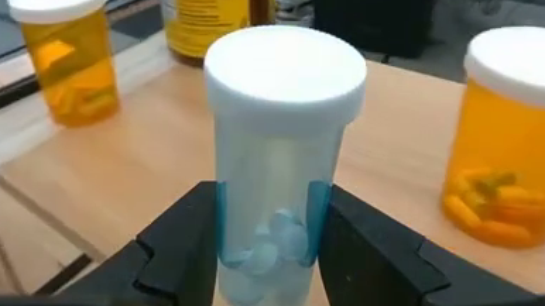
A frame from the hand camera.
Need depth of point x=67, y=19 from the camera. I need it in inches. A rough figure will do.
It's roughly 8 inches from the lens.
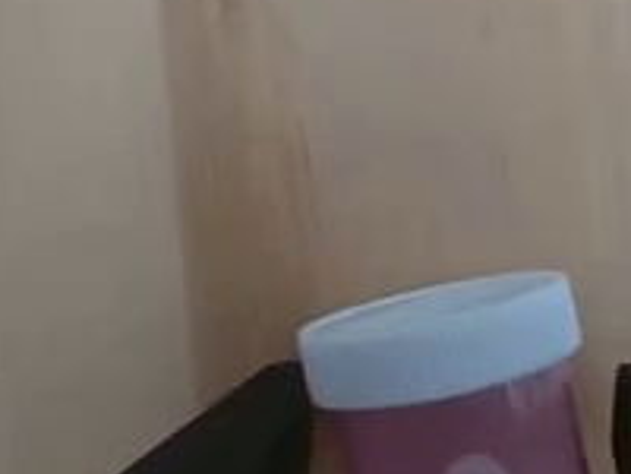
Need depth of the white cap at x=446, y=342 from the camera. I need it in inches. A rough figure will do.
It's roughly 4 inches from the lens.
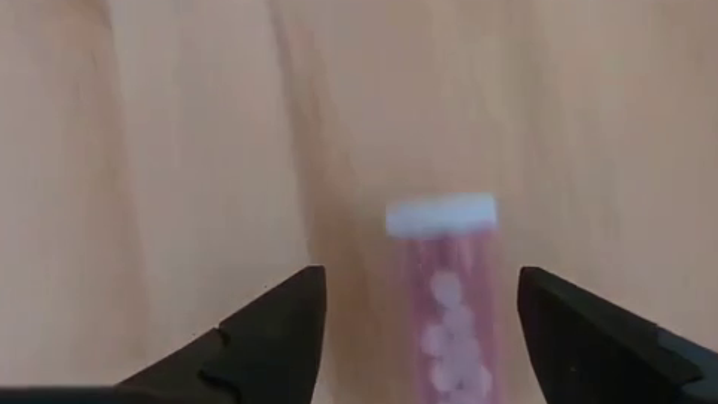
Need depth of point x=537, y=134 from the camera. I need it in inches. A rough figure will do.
It's roughly 5 inches from the lens.
